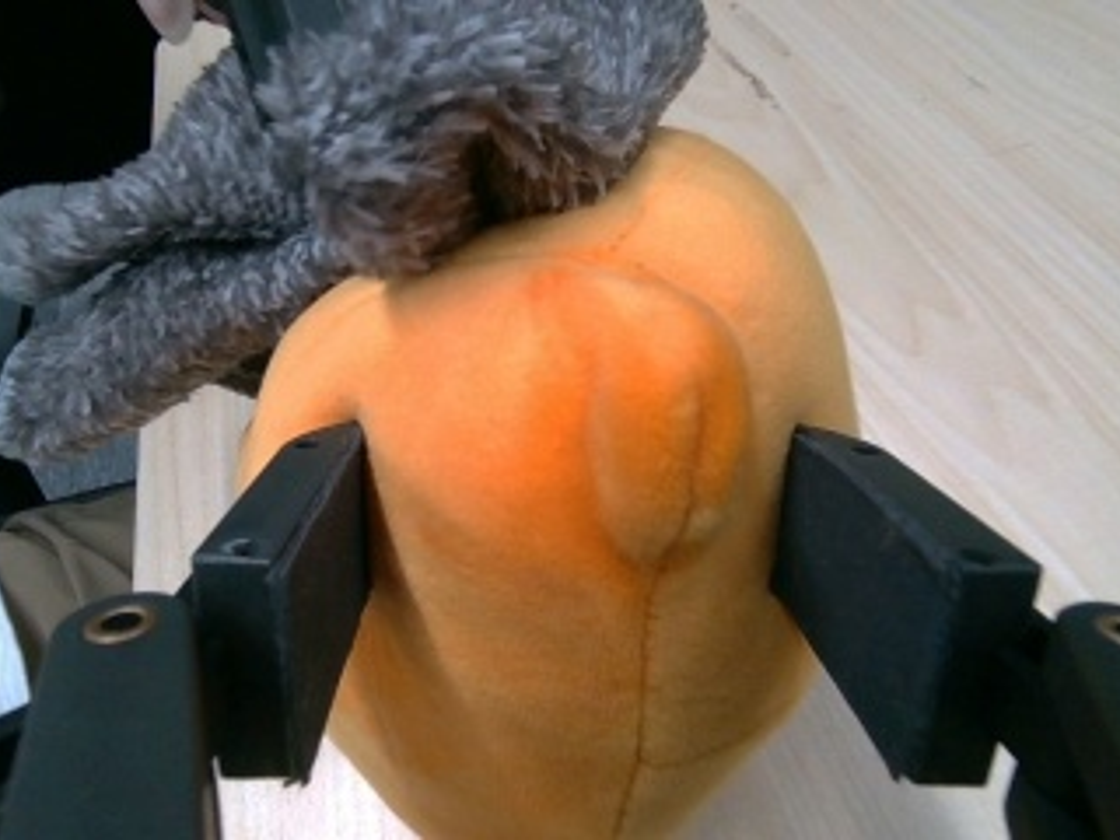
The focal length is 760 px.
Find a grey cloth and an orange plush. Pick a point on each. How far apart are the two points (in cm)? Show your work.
Grey cloth: pixel (453, 117), depth ≈ 9.7 cm
Orange plush: pixel (579, 379), depth ≈ 9.3 cm
Offset in the image plane ≈ 3.7 cm
Depth offset = 9.7 − 9.3 = 0.4 cm
Distance = √(offset in the image plane² + depth offset²) = √(3.7² + 0.4²) = 3.7 cm
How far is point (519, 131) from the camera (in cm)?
10.0
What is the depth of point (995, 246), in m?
0.254
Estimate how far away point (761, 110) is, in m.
0.317
